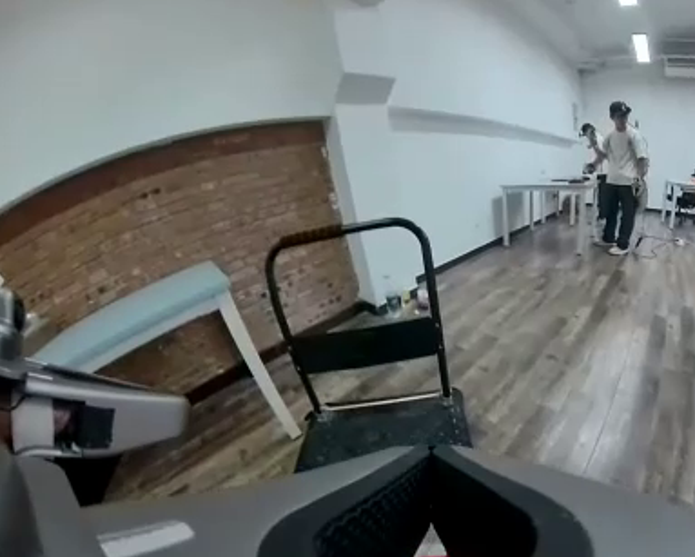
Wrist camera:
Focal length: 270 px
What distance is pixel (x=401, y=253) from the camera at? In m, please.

~2.022 m

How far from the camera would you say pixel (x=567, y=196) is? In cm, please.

~391.1 cm

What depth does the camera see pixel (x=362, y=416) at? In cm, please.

~92.4 cm

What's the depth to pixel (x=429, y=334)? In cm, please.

~77.7 cm

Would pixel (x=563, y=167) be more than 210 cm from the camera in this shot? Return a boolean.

true

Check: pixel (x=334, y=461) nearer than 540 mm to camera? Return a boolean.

false

